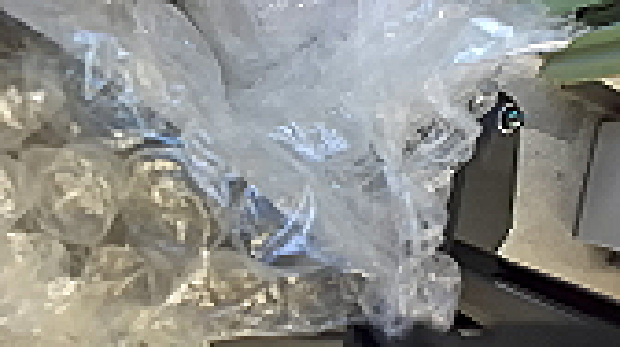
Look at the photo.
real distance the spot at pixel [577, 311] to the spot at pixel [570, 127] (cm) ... 121.7
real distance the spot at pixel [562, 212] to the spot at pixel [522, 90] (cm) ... 48.0
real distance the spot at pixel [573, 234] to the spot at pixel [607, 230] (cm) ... 9.4
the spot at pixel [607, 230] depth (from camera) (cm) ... 115.3
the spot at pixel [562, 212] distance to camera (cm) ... 118.2
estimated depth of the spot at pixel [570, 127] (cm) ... 114.9
